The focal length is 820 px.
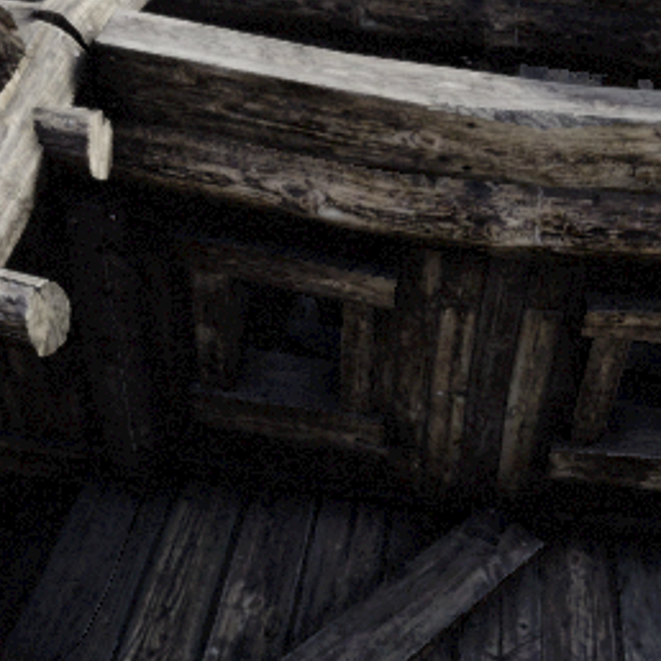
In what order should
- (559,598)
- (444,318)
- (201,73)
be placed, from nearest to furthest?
(201,73) → (444,318) → (559,598)

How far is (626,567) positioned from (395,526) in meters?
1.61

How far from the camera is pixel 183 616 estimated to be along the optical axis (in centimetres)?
515

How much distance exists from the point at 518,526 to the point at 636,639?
1.01 m

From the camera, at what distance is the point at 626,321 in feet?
14.9

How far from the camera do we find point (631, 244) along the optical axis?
429 cm

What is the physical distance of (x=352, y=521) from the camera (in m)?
5.78

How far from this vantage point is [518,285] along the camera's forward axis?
469cm

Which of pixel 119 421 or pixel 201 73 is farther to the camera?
pixel 119 421

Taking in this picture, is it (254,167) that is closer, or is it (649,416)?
(254,167)

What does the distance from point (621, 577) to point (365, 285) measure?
2.77 metres

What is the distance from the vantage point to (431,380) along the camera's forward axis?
5.22 metres

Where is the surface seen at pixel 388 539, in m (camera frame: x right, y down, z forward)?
(0.40, 1.48, 5.69)

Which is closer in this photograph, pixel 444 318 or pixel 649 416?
pixel 444 318

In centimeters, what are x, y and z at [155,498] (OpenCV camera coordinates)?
(-127, 122, 583)

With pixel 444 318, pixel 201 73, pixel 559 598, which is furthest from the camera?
pixel 559 598

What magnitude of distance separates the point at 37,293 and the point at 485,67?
437 cm

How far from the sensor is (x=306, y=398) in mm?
5482

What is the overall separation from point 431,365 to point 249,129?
184 cm

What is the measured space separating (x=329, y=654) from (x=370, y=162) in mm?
2930

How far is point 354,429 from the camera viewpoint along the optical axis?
5.44 m

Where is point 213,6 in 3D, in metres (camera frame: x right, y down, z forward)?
(-0.90, -2.47, 6.41)

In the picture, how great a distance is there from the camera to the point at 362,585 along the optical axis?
540cm
